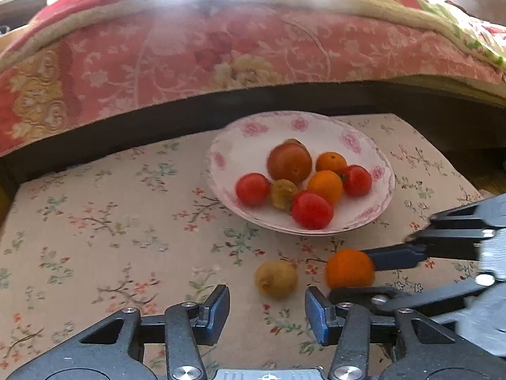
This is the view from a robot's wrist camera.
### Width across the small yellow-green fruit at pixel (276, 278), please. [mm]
Approx. 30 millimeters

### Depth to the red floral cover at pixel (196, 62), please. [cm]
Approx. 26.5 centimeters

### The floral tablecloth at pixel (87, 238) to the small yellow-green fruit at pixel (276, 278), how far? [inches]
Approx. 7.0 inches

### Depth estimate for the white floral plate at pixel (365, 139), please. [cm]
Approx. 27.6 centimeters

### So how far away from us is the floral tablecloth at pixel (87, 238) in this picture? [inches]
Approx. 8.4 inches

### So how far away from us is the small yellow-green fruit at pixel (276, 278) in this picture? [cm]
Approx. 18.4 centimeters

